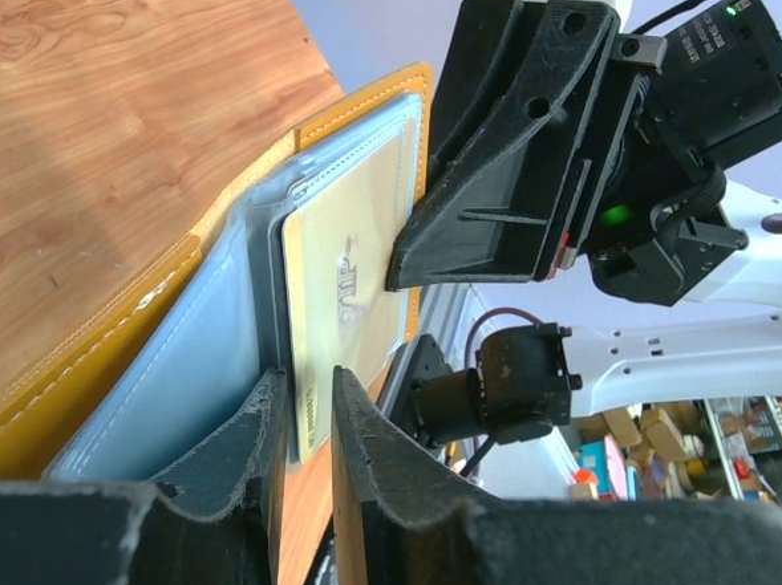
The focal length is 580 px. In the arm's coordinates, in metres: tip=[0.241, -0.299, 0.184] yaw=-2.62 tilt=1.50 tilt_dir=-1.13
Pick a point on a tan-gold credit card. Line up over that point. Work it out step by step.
Tan-gold credit card: at (347, 317)
Going straight down, the gripper lands at: (8, 495)
Error right in the picture ~ 0.006 m
Error up in the picture ~ 0.018 m
Picture right, in the arm's axes = (cos(yaw), sin(yaw)) = (cos(-2.62), sin(-2.62)) = (-0.867, -0.498)
Picture up, in the arm's axes = (-sin(yaw), cos(yaw)) = (0.498, -0.867)
Move = error right * picture right + error up * picture up = 0.006 * (-0.867, -0.498) + 0.018 * (0.498, -0.867) = (0.004, -0.019) m
New position = tip + move = (0.241, -0.299) + (0.004, -0.019) = (0.245, -0.318) m
Length of the move = sqrt(0.004**2 + (-0.019)**2) = 0.019 m
Lined up already (within 0.02 m)? 0.019 < 0.02, so yes
